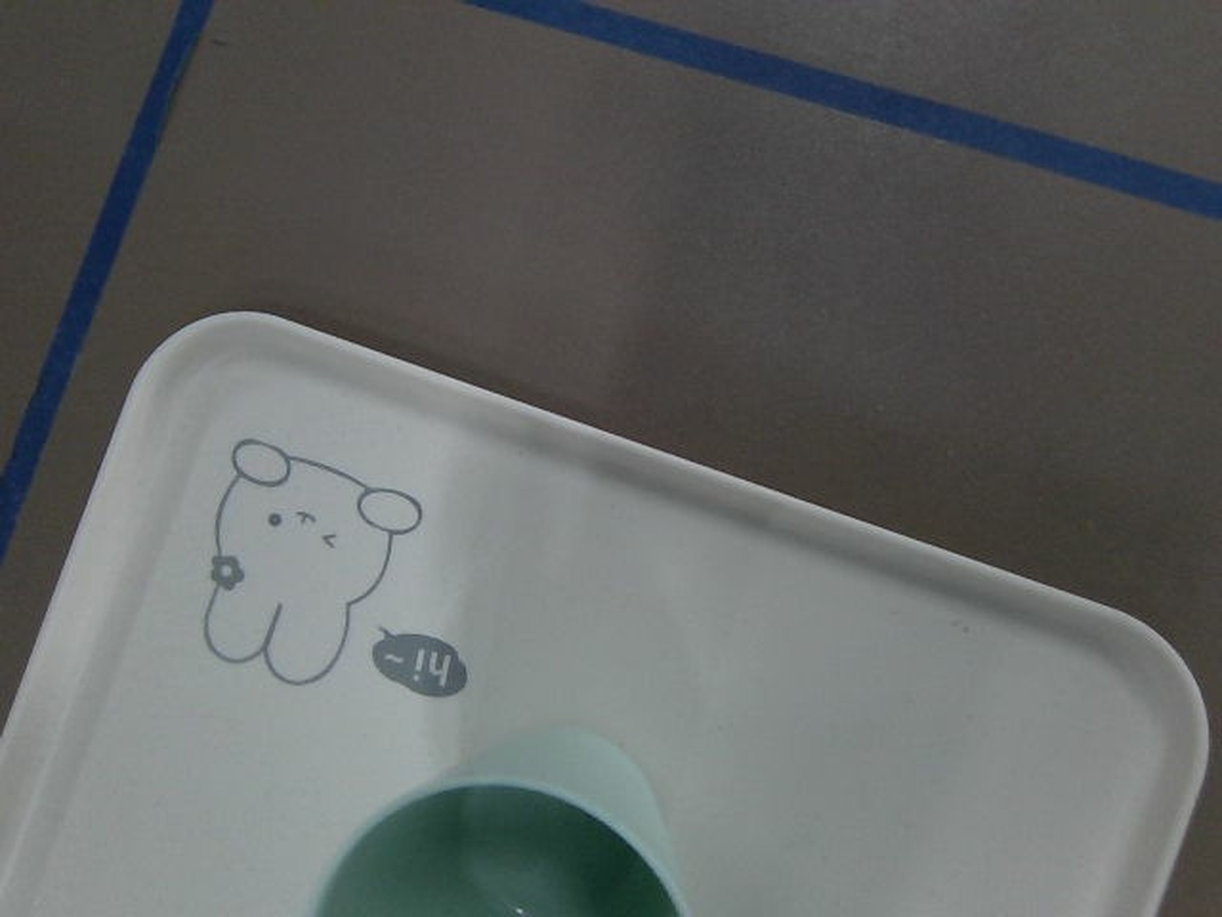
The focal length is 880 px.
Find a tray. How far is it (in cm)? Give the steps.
Location: (860, 633)
Endpoints: (46, 615), (1121, 615)
Apparent size = 1121 − 46 = 1075 px
True size ≈ 30.2 cm
Distance = focal length × true size / apparent size = 880 × 30.2 / 1075 = 24.7 cm
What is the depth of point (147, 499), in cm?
25.8
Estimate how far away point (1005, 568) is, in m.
0.24
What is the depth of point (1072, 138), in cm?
25.1
